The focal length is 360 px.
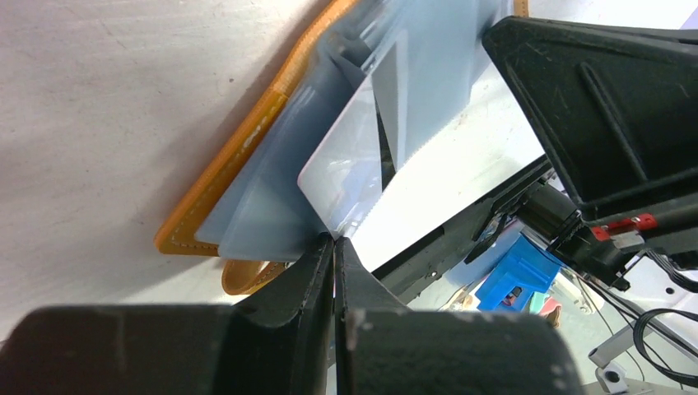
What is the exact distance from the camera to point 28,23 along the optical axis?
0.06m

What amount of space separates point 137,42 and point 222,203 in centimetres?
4.7

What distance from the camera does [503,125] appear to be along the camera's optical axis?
25.8 cm

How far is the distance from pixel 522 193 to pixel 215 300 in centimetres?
40.6

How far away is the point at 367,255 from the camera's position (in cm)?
24.8

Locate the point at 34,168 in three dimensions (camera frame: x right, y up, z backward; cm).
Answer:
(-6.7, 0.7, -7.6)

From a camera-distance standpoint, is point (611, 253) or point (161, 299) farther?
point (611, 253)

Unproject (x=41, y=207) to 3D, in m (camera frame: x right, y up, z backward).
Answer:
(-0.071, -0.001, -0.082)

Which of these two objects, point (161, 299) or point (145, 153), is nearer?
point (145, 153)

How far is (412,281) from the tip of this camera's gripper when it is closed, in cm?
25.9

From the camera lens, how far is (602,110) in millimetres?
129

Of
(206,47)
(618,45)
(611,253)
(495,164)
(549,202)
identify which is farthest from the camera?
(549,202)

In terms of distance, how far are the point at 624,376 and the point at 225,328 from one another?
0.99 metres

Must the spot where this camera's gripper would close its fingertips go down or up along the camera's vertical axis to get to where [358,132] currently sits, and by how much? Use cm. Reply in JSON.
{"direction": "up", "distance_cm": 3.9}

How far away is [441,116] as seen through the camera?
0.16 meters

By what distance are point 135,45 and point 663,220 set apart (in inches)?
6.85

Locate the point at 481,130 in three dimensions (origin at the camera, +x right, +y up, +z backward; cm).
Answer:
(9.0, 4.8, -23.6)

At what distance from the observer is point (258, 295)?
0.08 m

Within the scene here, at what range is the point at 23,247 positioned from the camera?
0.09m

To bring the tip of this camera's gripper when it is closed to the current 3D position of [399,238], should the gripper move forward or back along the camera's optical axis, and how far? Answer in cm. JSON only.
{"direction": "forward", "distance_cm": 11.9}

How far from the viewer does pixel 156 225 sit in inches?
4.24

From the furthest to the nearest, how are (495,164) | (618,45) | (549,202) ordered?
(549,202) → (495,164) → (618,45)

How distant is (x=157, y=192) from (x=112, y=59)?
39mm

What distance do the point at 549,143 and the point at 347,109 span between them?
9.1 cm

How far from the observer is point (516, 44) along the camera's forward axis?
0.14 metres

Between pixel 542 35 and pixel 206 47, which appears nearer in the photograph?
pixel 206 47

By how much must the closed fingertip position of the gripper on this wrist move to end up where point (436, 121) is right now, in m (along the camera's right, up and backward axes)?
(0.046, 0.053, -0.012)
